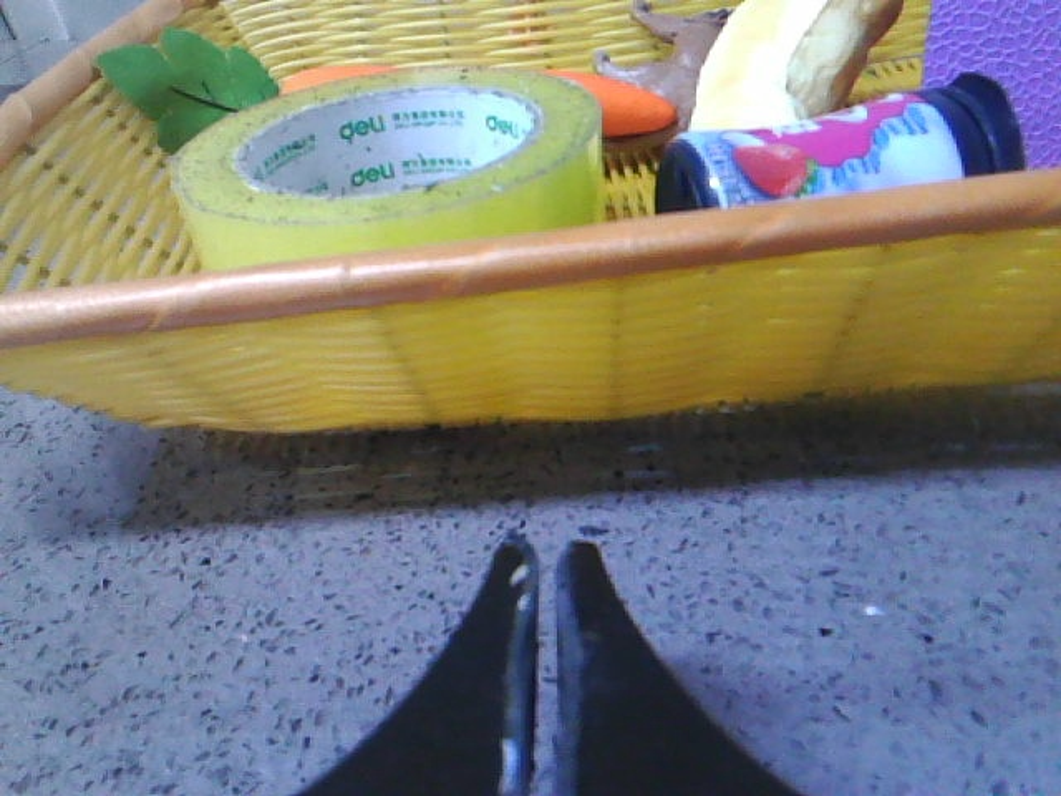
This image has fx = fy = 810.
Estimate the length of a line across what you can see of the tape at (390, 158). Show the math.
Physical span ≈ 10.3 cm
Edge pixels: (174, 187), (601, 134)
Span in the image = √((601 − 174)² + (187 − 134)²) = 430 px
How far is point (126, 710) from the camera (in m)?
0.152
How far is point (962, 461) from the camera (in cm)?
18.0
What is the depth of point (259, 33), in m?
0.366
